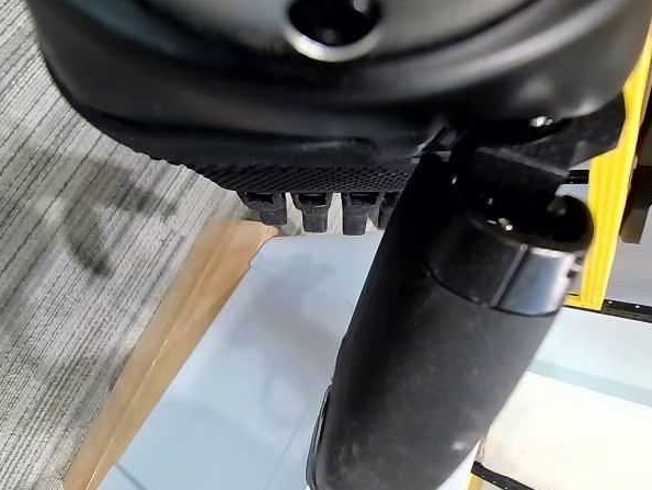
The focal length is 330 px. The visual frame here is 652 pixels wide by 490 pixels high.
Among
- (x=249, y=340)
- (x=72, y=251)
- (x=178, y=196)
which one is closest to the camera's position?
(x=249, y=340)

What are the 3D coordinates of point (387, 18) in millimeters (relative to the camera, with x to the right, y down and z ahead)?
(8, -28, 42)

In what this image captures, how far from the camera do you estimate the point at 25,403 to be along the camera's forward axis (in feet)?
1.495

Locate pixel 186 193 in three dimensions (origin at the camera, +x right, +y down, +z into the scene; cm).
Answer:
(-23.8, -8.7, 59.0)

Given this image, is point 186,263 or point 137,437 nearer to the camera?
point 137,437

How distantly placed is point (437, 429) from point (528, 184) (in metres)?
0.055

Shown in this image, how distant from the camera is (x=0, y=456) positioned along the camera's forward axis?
437 mm

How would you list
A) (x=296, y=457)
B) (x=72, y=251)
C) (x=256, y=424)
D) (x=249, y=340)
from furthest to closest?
(x=72, y=251) > (x=249, y=340) > (x=256, y=424) > (x=296, y=457)

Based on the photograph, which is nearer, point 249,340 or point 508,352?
point 508,352

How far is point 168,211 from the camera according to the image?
1.870 ft

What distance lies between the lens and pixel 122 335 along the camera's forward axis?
0.537 metres

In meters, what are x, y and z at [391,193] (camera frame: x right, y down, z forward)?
(0.025, -0.019, 0.124)

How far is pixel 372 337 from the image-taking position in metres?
0.071

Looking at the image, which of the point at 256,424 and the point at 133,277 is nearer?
the point at 256,424

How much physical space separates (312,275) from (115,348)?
1.174ft

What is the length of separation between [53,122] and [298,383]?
466mm

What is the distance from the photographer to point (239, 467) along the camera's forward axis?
305 mm

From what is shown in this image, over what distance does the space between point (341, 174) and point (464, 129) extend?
40mm

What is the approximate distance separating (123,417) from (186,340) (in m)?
0.140

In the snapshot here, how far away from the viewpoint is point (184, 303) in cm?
54.2

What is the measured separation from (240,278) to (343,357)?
1.419 feet

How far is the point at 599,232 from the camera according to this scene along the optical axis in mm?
637

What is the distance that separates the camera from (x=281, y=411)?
0.316m
